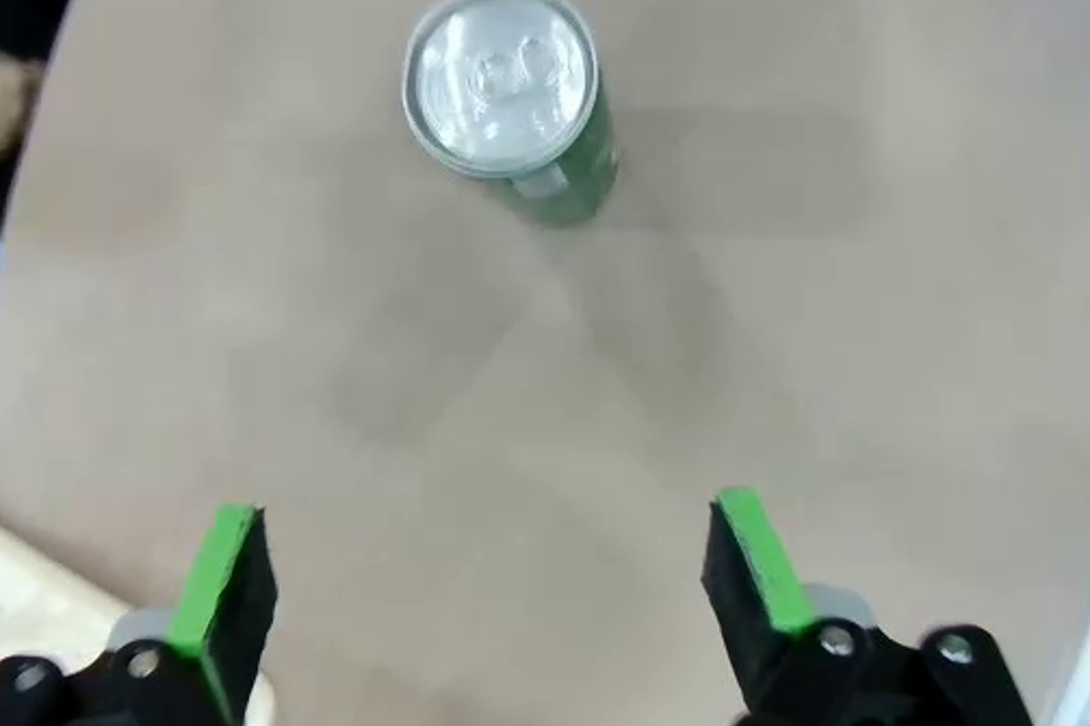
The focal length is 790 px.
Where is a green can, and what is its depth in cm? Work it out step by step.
Location: (503, 92)
Opposite edges: (476, 179), (564, 2)
Size in the image = √((564 − 476)² + (179 − 2)²) = 198 px
Physical size ≈ 5.3 cm
Depth = focal length × physical size ÷ size in the image = 790 × 5.3 ÷ 198 = 21.1 cm
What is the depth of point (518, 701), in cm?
31.6
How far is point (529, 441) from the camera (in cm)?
32.2
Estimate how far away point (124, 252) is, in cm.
37.6
